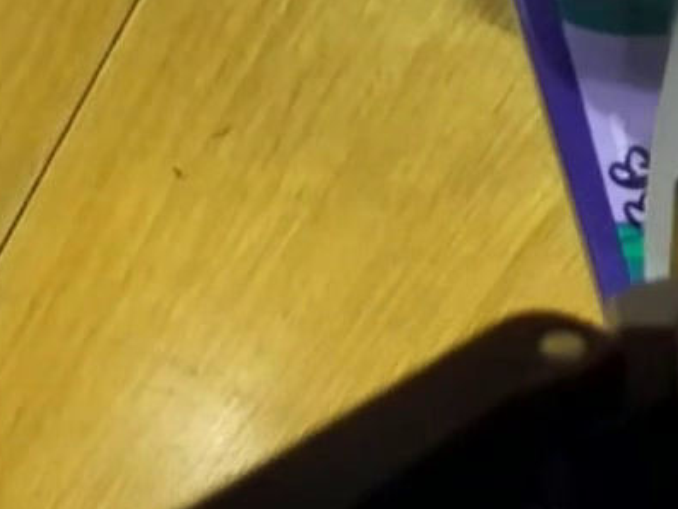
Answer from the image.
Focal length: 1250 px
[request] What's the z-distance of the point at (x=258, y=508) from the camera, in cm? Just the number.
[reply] 10
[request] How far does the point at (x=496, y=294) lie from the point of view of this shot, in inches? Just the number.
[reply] 17
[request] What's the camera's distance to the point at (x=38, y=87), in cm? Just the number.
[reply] 40
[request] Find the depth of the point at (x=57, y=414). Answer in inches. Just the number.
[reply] 19
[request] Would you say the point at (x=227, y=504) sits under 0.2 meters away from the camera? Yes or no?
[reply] yes
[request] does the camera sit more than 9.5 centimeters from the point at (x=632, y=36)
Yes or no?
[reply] yes
